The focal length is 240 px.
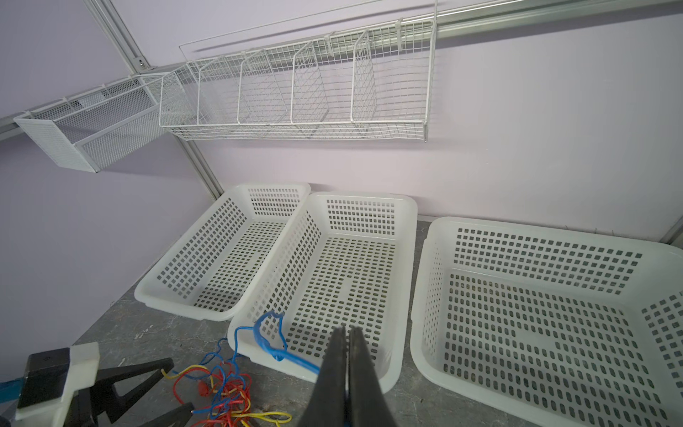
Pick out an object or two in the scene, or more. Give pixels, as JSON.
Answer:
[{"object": "blue cable", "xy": [295, 361]}]

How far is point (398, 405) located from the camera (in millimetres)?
348

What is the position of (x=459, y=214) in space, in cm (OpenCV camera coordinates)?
(28.5, 2.3, 59.4)

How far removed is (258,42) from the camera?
19.61 inches

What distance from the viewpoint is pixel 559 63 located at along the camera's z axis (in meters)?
0.368

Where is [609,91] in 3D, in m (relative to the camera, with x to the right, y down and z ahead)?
(0.406, -0.163, 0.366)

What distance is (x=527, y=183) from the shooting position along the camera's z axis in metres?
0.495

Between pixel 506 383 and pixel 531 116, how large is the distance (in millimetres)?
404

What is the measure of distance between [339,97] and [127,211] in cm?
64.3

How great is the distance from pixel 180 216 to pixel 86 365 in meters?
0.645

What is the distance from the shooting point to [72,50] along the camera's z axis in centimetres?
54.0

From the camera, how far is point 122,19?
584mm

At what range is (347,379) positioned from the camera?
7.1cm

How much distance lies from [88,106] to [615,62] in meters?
1.000

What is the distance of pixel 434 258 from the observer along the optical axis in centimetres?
41.2

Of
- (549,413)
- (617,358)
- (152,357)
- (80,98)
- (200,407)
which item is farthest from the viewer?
(80,98)

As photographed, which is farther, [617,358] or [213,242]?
[213,242]

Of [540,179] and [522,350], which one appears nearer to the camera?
[522,350]
